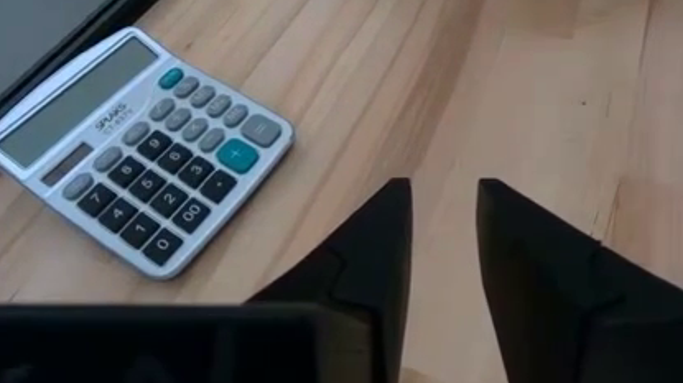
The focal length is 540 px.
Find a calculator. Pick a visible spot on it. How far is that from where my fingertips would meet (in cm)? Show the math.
Where the fingertips would meet: at (454, 209), depth: about 11.0 cm
Calculator: at (140, 145), depth: about 32.0 cm
Ahead = object depth - fingertip depth = 32.0 - 11.0 = 21.0 cm
Right of the fingertips: about -17.0 cm
Down from the fingertips: about -0.2 cm
Total distance = sqrt(ahead^2 + right^2 + down^2) = sqrt(21.0^2 + (-17.0)^2 + (-0.2)^2) = 27.0 cm
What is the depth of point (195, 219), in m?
0.294
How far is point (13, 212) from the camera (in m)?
0.326
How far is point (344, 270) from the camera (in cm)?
6.7
